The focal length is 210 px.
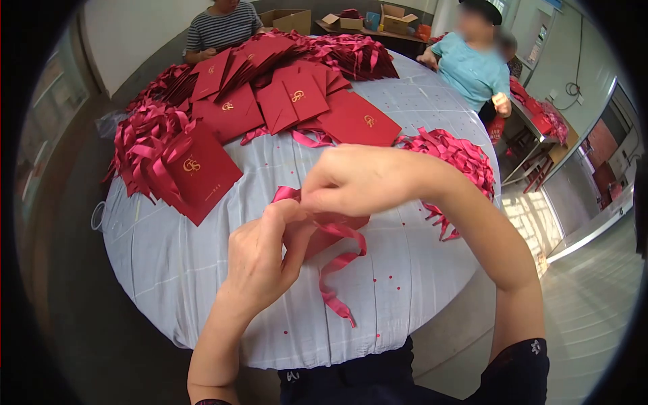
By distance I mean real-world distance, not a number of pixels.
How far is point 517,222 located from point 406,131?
1858 mm

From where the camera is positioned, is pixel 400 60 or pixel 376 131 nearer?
pixel 376 131

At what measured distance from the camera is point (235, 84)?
0.411m

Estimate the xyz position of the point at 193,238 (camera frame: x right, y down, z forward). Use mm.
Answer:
(-250, 58, 310)

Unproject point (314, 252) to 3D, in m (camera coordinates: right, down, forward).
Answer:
(-0.029, 0.074, 0.320)

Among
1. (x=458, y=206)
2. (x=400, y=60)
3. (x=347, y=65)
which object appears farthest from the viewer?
(x=400, y=60)

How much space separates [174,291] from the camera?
0.259 m

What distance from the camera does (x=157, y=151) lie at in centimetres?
27.0

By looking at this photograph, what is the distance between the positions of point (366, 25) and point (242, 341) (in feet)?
10.162

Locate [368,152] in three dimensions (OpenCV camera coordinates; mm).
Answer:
(26, -39, 148)

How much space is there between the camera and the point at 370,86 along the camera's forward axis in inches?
23.38

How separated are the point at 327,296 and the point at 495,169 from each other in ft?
1.820

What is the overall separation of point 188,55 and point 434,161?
1.317 meters

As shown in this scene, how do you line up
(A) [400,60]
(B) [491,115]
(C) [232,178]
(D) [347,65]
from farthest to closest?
(B) [491,115] → (A) [400,60] → (D) [347,65] → (C) [232,178]

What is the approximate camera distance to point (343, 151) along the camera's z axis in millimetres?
156

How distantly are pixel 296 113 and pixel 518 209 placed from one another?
2178 millimetres

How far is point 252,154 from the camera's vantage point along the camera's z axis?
0.413m

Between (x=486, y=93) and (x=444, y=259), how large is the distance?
863 millimetres

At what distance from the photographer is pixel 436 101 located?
0.587m

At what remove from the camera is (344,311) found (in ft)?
0.904

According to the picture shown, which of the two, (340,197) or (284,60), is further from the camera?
(284,60)

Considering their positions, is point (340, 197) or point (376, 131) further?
point (376, 131)

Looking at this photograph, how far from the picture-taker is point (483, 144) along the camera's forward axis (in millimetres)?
510
